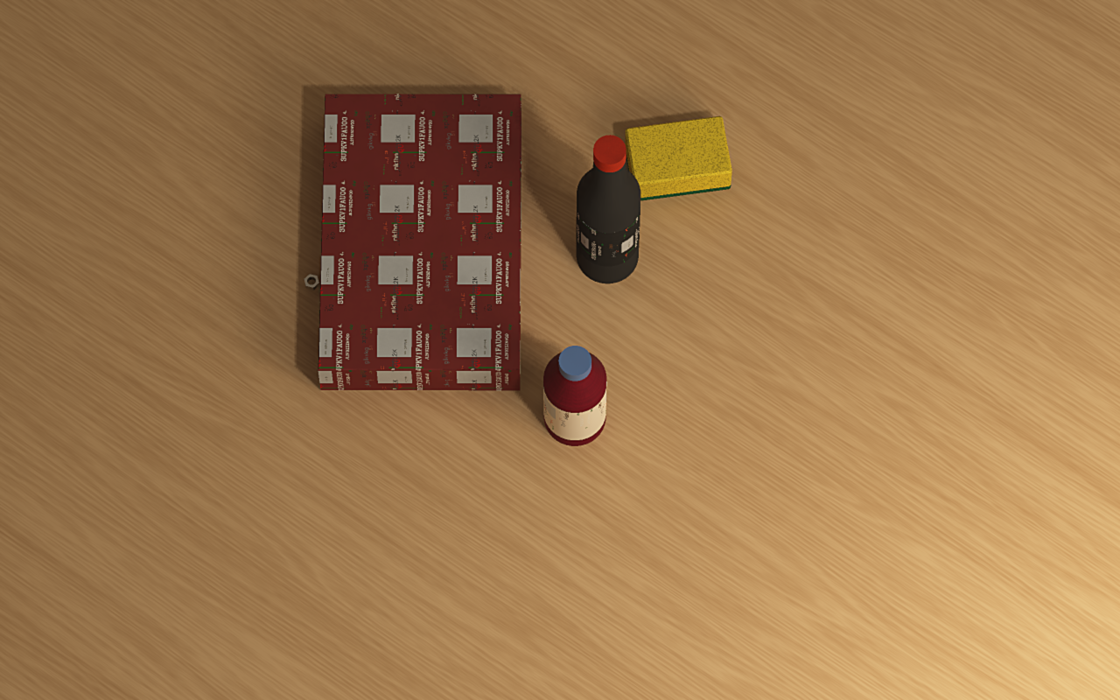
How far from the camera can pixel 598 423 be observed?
412.0 cm

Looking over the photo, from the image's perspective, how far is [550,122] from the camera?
428.3 centimetres

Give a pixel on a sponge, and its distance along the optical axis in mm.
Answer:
(679, 157), 4225 mm

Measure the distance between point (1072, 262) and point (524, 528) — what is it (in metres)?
0.592

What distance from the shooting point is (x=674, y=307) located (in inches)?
165.54

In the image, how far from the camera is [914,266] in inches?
166.21

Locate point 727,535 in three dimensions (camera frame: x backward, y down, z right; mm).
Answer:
(-4112, 173, 157)

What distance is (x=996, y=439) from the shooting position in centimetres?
415.0

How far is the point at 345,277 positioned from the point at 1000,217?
2.087 ft

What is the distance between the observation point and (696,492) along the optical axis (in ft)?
13.547

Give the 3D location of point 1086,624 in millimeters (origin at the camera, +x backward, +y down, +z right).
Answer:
(-4076, 254, 488)

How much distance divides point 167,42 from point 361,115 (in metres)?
0.227

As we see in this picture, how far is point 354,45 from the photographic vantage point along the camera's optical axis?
431.7cm

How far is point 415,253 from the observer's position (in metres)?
4.172

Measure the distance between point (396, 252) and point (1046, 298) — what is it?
62.2cm
